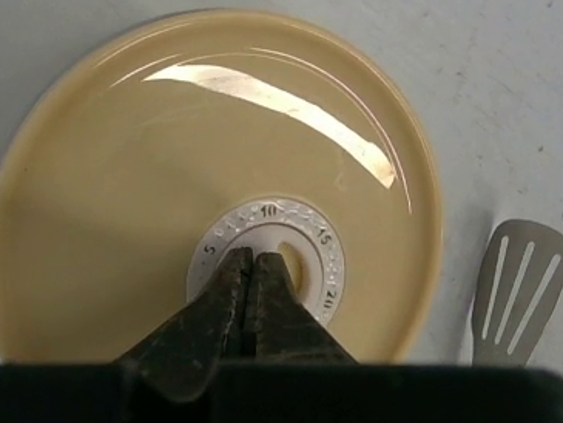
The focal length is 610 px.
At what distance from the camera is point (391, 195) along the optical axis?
6.57 inches

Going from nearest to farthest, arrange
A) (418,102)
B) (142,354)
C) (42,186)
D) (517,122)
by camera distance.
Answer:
1. (142,354)
2. (42,186)
3. (418,102)
4. (517,122)

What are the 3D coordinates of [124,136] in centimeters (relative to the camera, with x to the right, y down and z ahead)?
(-3.9, -1.8, 14.8)

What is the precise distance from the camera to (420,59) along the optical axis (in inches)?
9.46

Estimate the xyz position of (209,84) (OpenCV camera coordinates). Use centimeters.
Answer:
(-1.8, -3.2, 15.0)

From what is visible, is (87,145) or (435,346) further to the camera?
(435,346)

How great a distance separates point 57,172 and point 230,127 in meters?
0.043

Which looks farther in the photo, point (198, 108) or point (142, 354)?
point (198, 108)

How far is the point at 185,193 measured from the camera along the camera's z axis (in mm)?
153

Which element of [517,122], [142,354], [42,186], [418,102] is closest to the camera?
[142,354]

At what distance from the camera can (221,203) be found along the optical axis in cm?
15.5

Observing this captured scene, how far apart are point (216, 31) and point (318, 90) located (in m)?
0.030

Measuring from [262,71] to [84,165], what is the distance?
0.050 m

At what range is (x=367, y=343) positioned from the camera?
0.557 ft

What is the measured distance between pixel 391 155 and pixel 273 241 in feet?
0.132

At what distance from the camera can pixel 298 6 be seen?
0.712 ft

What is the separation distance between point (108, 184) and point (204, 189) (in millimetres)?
23

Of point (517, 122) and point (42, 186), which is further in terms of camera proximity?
point (517, 122)

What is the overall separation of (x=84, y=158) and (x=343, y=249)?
0.071 m

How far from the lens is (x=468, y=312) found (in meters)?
0.273

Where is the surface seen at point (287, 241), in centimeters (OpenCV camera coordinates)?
(0.2, 0.8, 15.8)

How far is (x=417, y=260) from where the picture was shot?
172 millimetres

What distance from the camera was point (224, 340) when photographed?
9.0 cm
